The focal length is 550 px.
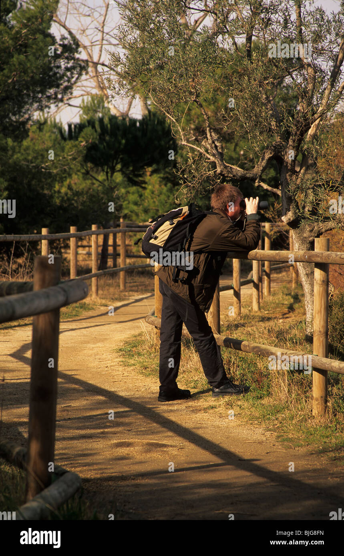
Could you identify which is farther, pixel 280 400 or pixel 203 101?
pixel 203 101

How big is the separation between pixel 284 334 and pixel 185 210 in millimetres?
3527

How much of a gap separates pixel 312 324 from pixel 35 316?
5.80 metres

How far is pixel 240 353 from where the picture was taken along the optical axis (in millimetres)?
6258

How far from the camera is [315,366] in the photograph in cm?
410

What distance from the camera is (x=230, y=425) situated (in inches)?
168

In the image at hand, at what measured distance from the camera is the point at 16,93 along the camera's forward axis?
43.7ft

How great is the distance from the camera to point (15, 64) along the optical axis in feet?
40.5

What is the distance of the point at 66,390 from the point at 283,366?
2.04 m

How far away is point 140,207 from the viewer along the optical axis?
16.0 m

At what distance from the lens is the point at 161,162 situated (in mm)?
15031

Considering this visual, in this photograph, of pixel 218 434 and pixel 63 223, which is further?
pixel 63 223

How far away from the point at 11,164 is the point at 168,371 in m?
8.52

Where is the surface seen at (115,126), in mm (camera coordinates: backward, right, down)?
(-14703, -1501, -4058)

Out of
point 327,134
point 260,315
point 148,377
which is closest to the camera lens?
point 148,377

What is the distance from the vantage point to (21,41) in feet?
40.8

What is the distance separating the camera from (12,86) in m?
12.9

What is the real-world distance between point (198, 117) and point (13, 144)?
4170 millimetres

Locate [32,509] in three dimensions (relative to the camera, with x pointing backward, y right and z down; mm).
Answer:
(-2090, -530, 881)

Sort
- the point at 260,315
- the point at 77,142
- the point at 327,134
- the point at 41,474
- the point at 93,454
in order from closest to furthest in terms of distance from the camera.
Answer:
the point at 41,474 → the point at 93,454 → the point at 327,134 → the point at 260,315 → the point at 77,142

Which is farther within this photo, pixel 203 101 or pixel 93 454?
pixel 203 101

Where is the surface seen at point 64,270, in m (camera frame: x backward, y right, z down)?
(-14.85, -2.91, -0.21)

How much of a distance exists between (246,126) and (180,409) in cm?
407
